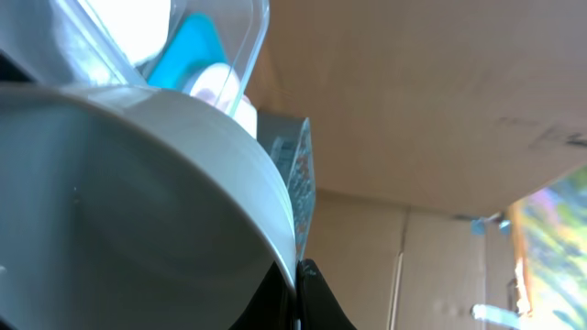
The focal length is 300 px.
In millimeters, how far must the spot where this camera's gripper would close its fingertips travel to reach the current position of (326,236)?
1259

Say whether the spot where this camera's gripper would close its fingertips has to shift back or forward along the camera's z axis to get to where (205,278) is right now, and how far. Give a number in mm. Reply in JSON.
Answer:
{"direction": "forward", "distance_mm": 45}

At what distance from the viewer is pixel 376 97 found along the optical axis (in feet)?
2.272

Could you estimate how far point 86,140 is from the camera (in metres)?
0.115

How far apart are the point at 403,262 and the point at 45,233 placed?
1326 millimetres

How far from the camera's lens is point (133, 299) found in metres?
0.130

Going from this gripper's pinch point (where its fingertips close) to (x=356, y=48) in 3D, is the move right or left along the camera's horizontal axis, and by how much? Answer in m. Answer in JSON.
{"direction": "right", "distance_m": 0.122}

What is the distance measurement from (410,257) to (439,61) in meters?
0.936

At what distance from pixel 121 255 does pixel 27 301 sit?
0.113 feet

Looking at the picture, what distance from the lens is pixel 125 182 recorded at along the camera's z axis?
13.2 cm

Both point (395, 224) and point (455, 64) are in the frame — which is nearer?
point (455, 64)

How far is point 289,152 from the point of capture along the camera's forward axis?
0.588 m

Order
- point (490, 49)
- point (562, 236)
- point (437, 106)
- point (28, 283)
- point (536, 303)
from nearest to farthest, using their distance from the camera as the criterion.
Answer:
point (28, 283), point (490, 49), point (437, 106), point (536, 303), point (562, 236)

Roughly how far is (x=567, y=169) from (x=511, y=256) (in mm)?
649

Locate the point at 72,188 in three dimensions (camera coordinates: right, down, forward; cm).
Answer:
(-9.2, 0.9, 12.2)

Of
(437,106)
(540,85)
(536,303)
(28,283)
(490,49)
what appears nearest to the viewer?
(28,283)

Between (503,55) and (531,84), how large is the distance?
0.329 feet

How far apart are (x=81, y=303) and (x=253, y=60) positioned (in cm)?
22.5

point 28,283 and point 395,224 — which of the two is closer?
point 28,283

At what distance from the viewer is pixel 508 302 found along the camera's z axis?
117.7cm

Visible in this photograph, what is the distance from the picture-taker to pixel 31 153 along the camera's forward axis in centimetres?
10.0

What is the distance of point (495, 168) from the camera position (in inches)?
32.72

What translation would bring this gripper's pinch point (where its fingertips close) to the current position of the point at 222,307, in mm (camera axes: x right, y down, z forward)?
(-31, 29, 35)

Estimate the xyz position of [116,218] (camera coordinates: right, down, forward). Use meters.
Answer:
(-0.081, 0.024, 0.135)

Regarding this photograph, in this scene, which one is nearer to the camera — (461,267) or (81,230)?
(81,230)

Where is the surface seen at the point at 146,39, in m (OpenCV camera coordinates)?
(-0.117, -0.100, 0.233)

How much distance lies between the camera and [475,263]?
1.237 m
